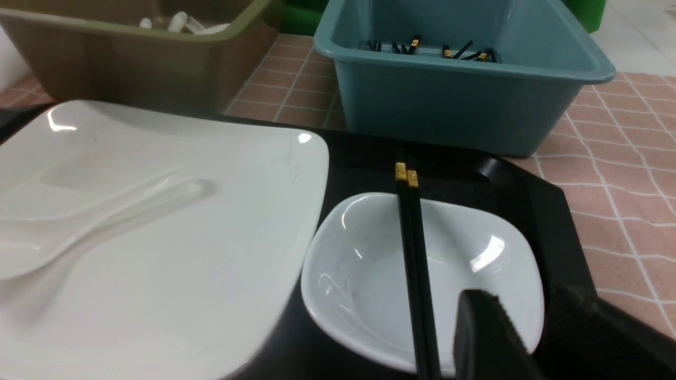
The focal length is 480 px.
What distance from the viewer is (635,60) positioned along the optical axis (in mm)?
595

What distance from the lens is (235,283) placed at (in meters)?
0.29

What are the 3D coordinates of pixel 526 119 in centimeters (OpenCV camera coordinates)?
(14.3, -6.4, 38.7)

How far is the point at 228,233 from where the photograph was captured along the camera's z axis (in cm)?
32.3

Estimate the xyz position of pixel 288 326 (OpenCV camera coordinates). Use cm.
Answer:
(-3.4, 7.3, 27.2)

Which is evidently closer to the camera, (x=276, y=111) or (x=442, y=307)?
(x=442, y=307)

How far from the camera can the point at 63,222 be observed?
12.82 inches

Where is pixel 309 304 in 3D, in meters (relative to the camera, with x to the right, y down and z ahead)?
(-0.022, 0.059, 0.266)

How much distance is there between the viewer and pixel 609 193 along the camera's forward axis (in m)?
0.38

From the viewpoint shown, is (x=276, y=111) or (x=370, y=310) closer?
(x=370, y=310)

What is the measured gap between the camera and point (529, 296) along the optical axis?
0.878ft

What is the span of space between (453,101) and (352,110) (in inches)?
3.31

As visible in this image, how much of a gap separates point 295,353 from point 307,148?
18.1cm

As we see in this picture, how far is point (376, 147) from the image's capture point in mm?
409

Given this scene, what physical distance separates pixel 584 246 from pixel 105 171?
0.36 meters

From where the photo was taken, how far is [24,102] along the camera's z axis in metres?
0.45

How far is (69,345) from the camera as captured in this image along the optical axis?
0.26 meters

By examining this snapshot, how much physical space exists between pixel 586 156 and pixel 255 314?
12.73 inches

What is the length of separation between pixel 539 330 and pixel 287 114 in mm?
306

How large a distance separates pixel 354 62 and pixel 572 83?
0.16 m
